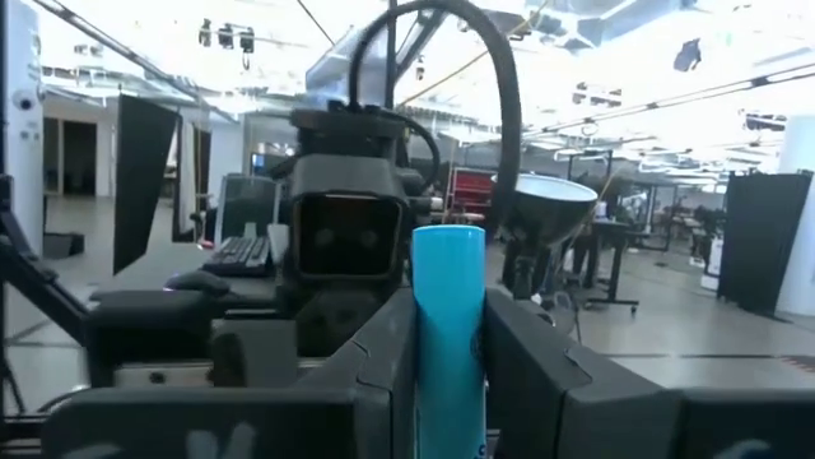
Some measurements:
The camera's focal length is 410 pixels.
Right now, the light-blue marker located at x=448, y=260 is 18 millimeters from the gripper tips.
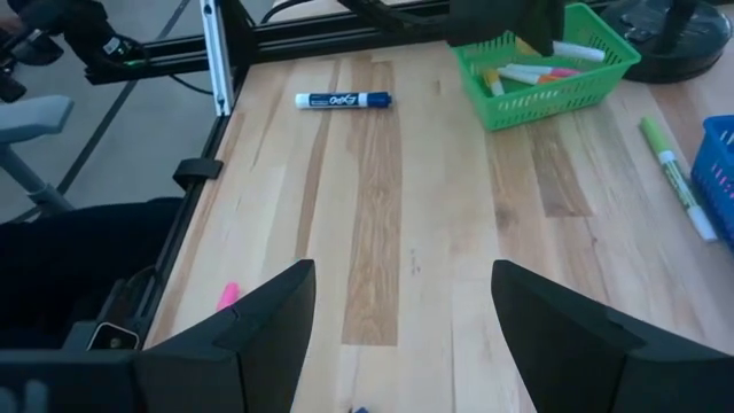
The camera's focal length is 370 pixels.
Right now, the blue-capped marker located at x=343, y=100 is 372 millimeters from the gripper tips.
